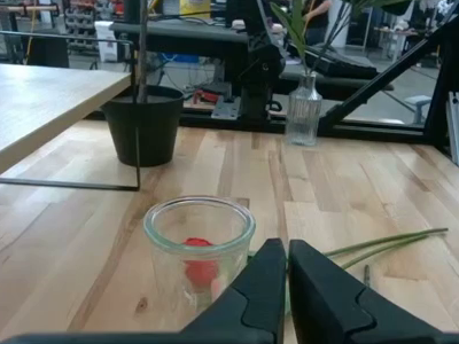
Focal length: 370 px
fingertips to the green stem at (406, 242), forward component along the tool axis only, in inches?
10.6

From the jaws, how far left or right is the black pot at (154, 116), in inches?
left by 5.8

what's the forward distance to the black pot from the fingertips along the gripper's pointing direction
Give it in inches.
16.2

